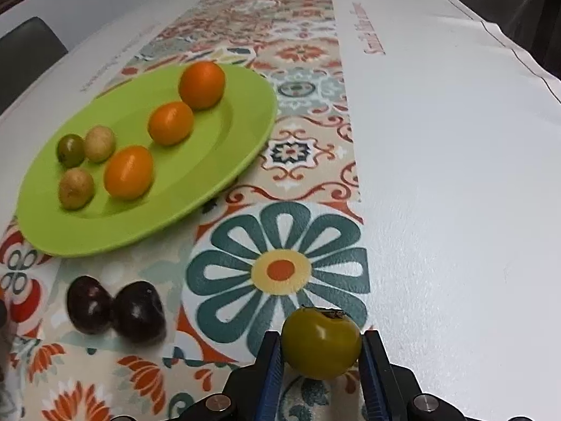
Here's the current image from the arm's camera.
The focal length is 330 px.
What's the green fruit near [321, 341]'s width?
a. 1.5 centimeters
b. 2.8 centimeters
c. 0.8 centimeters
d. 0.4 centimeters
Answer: b
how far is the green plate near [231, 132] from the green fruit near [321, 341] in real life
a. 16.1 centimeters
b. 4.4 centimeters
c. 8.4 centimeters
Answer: a
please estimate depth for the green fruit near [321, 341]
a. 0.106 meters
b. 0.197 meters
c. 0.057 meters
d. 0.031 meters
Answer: a
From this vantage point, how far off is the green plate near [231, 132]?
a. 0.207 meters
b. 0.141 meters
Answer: a
